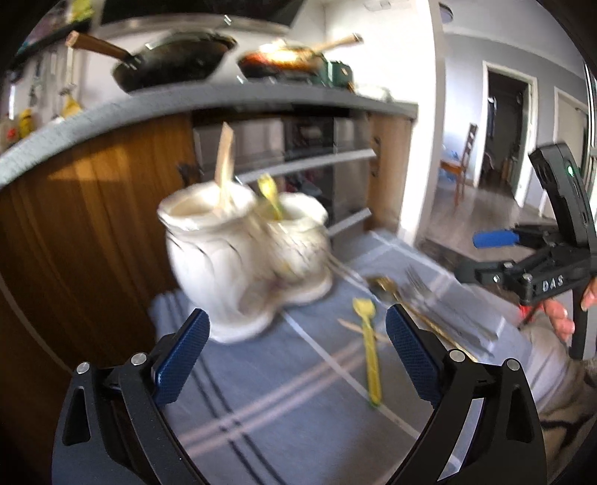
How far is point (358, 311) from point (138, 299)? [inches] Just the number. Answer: 15.8
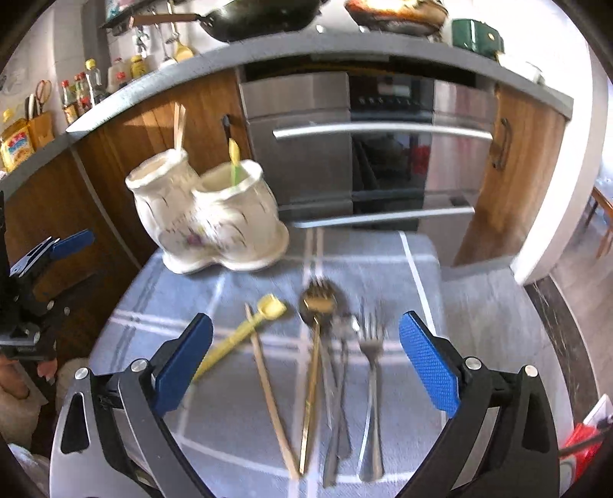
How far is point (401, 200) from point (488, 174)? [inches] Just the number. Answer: 11.2
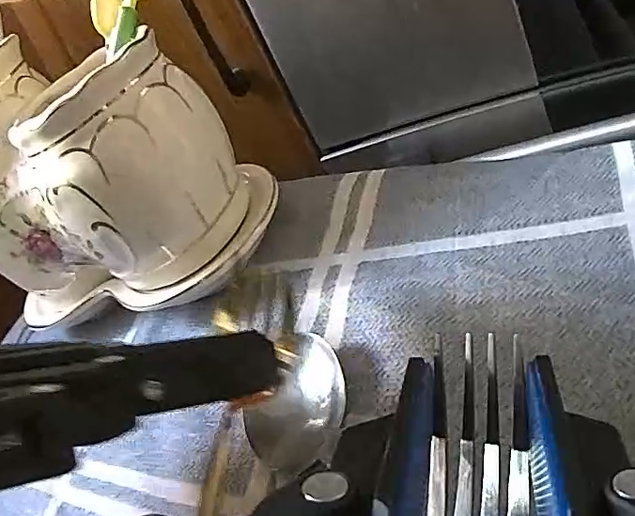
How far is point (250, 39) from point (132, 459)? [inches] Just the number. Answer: 13.6
